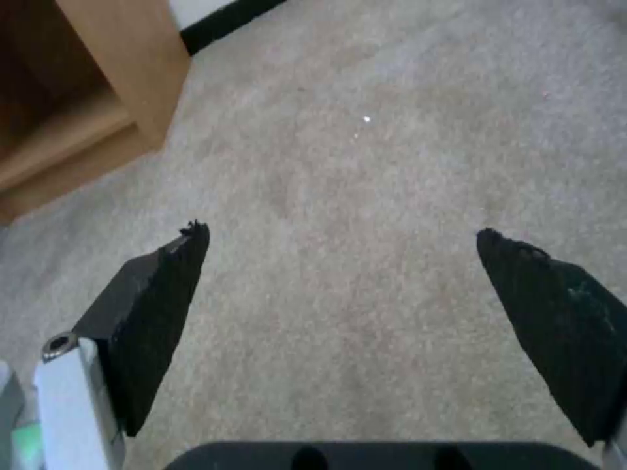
- Depth reading at the wooden nightstand at (110,78)? No need to be exact.
- About 522mm.
- Under 200mm from the camera, the surface at (554,147)? True or false?
- False
- Estimate the distance between the camera and the surface at (492,313). No need to be exact.
- 246mm from the camera.
